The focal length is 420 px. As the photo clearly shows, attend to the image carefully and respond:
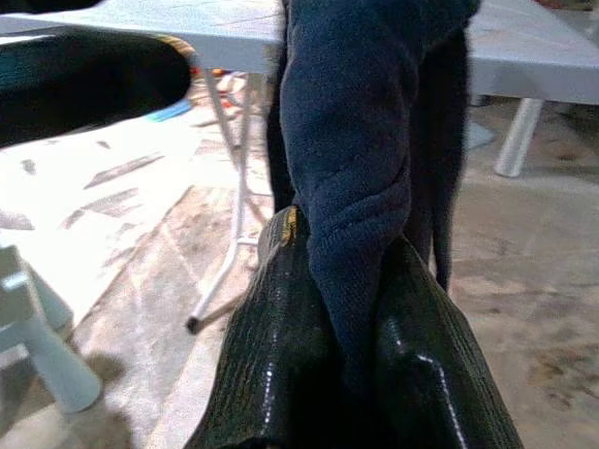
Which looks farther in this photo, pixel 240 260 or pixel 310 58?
pixel 240 260

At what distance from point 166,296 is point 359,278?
110.5 centimetres

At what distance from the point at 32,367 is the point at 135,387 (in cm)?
24.8

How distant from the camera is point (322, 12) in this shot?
0.242 feet

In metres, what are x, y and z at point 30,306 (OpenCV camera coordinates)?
(-0.492, 0.149, 0.772)

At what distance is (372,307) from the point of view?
0.199 feet

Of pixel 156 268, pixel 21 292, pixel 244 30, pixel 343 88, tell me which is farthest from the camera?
pixel 156 268

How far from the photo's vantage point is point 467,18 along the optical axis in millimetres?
92

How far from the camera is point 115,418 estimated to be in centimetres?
86.8

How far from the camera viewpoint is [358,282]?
0.06m

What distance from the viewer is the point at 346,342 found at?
0.06 m

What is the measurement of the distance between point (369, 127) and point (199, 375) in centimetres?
96.0

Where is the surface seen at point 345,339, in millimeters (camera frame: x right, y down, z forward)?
(7, 16, 61)

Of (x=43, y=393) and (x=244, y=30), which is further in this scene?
(x=43, y=393)

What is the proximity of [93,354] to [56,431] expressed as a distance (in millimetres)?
167

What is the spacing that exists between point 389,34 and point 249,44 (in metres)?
0.45

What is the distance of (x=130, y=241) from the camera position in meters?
1.24

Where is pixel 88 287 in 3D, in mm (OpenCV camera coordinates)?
(-557, 166, 1112)

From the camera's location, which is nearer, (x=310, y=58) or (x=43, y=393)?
(x=310, y=58)

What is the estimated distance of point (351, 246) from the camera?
0.198 ft

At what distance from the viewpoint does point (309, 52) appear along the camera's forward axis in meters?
0.07

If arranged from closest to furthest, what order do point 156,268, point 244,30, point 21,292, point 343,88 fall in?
1. point 343,88
2. point 244,30
3. point 21,292
4. point 156,268
